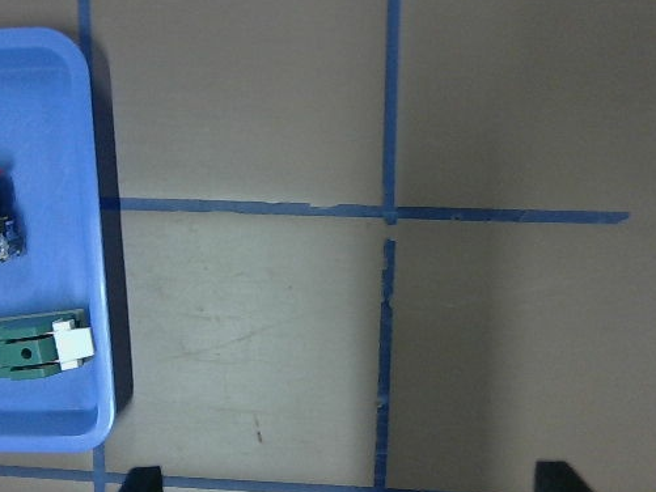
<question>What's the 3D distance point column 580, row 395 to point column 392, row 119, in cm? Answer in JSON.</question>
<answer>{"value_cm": 26.1}</answer>
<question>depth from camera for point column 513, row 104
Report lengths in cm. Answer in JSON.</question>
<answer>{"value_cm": 44.4}</answer>
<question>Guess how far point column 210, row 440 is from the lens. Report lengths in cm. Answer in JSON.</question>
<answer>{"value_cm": 49.2}</answer>
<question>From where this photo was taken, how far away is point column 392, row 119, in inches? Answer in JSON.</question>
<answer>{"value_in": 17.6}</answer>
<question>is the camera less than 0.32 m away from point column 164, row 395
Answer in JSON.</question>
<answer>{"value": false}</answer>
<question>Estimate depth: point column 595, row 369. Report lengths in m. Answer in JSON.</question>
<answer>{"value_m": 0.478}</answer>
